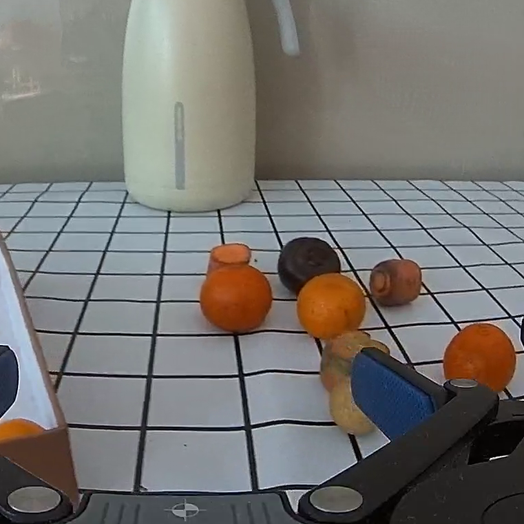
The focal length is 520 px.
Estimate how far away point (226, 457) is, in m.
0.201
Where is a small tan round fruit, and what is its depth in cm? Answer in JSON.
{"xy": [352, 427], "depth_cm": 20.2}
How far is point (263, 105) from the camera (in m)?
0.584
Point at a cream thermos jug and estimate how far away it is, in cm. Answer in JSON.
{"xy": [187, 79], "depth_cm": 44.1}
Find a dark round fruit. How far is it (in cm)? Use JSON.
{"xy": [306, 256], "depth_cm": 32.7}
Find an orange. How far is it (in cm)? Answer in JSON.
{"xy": [329, 303], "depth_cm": 26.9}
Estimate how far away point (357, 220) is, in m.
0.461
